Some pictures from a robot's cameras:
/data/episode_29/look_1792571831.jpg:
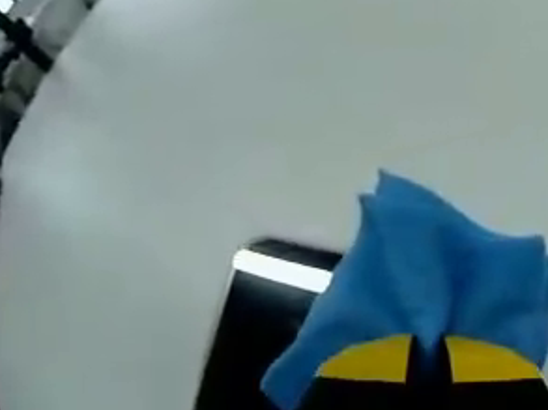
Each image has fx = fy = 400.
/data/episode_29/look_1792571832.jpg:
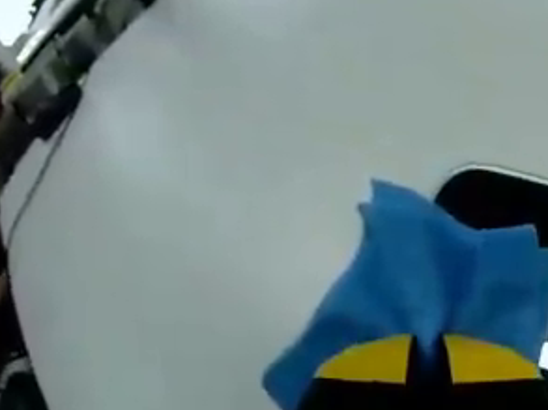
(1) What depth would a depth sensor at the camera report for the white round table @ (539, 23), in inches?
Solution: 6.9 in.
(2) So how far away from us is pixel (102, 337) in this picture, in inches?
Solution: 9.2 in.
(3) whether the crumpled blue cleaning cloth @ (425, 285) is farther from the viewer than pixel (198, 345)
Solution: No.
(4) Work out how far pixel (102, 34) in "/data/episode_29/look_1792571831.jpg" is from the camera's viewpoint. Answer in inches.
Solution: 20.9 in.
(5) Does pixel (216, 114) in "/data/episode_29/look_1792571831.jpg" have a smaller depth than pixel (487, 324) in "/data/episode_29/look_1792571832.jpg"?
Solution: No.
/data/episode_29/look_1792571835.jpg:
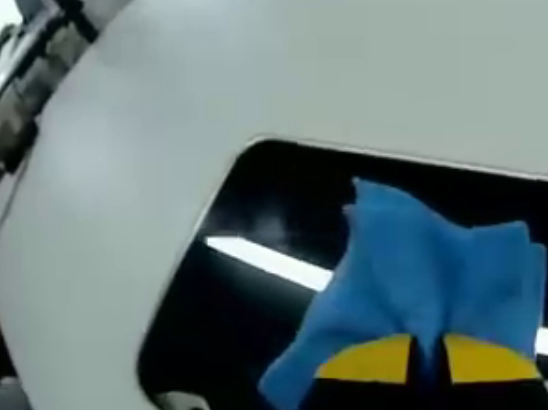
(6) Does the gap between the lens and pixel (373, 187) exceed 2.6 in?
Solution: Yes.
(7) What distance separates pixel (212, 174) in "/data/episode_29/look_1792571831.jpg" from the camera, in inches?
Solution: 9.1 in.
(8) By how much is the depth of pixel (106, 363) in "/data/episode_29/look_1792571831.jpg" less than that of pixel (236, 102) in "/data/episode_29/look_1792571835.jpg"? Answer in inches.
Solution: 2.0 in.
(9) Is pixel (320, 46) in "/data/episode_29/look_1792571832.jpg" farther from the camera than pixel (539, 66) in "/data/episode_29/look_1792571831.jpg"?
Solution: Yes.
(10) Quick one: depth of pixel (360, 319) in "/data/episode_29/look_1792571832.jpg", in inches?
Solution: 4.7 in.
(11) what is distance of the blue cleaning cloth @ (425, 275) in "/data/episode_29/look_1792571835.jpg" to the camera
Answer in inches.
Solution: 4.4 in.
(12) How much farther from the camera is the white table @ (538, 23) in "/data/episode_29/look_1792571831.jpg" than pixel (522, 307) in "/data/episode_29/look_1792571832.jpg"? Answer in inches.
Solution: 2.2 in.
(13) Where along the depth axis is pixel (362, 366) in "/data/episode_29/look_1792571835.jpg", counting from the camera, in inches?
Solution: 3.7 in.
